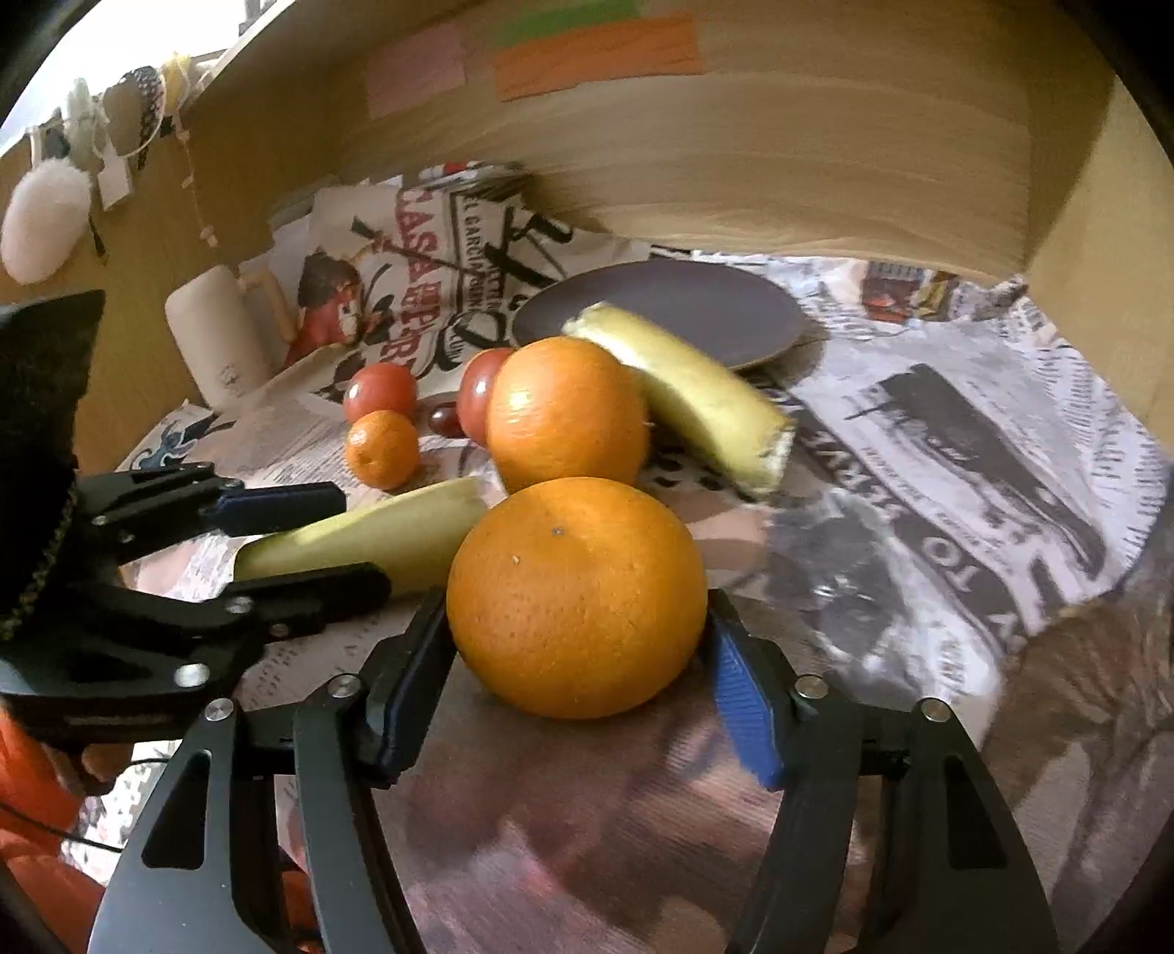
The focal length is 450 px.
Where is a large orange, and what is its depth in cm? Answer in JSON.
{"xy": [577, 588], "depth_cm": 8.6}
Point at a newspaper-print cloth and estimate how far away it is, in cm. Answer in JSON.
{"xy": [943, 376], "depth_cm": 21.0}
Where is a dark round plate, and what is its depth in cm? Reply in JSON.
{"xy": [735, 316], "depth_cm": 27.9}
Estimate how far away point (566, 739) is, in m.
0.11
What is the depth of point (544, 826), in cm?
8.9
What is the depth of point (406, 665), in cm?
8.1
